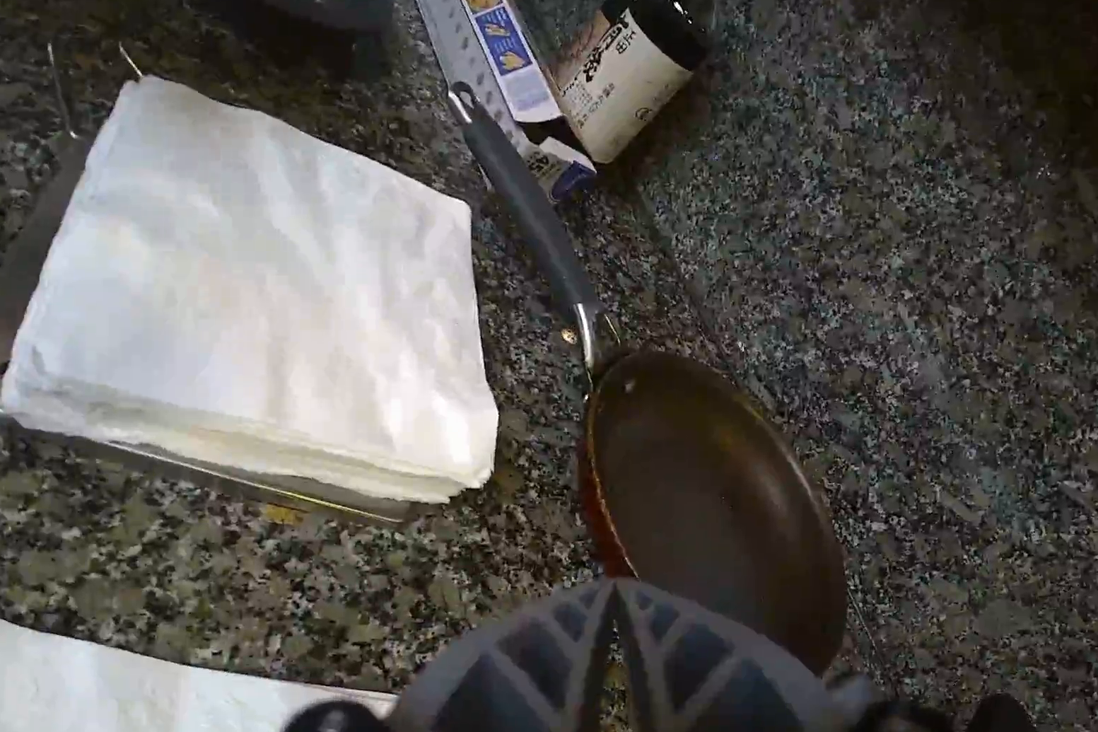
[request] In the real world, how wide is the white napkin at pixel [254, 300]?
[reply] 17.2 cm
[request] Range to the white napkin at pixel [254, 300]?
[reply] 25.0 cm
[request] How far back from the lens is the long handle at pixel [543, 231]?
[reply] 38.5 cm
